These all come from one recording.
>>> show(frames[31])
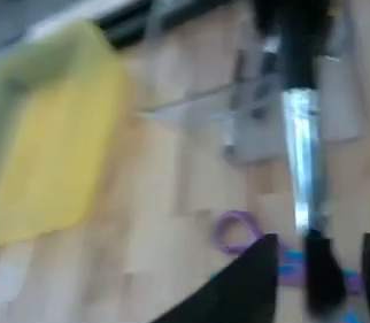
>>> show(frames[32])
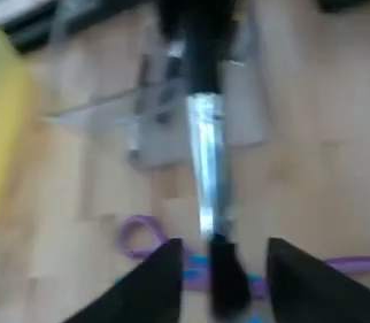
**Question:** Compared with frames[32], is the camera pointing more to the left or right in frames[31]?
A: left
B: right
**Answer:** A: left

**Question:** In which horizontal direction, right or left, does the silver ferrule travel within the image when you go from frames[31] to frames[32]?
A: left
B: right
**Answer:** A: left

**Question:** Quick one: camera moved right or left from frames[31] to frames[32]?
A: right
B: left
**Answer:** A: right

